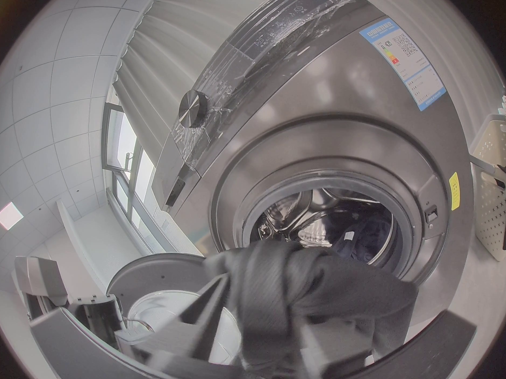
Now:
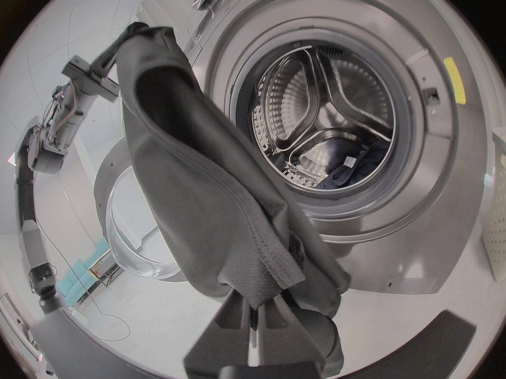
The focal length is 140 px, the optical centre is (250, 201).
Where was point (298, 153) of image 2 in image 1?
[296, 231]
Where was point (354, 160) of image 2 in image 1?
[352, 233]
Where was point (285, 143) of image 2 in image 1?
[282, 223]
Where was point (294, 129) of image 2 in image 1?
[289, 212]
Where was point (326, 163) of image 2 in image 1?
[325, 233]
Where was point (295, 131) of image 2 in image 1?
[290, 213]
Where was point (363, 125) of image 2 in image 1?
[353, 198]
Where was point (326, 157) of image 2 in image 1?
[324, 229]
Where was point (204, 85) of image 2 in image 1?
[208, 214]
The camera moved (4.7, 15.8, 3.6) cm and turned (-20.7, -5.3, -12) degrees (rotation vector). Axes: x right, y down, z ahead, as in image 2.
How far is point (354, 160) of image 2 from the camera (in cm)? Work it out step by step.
Same point in image 1: (352, 233)
Lens distortion: too large to triangulate
Estimated depth ≈ 34.3 cm
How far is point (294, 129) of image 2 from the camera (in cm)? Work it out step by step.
Same point in image 1: (289, 212)
Lens distortion: too large to triangulate
Estimated depth ≈ 47.3 cm
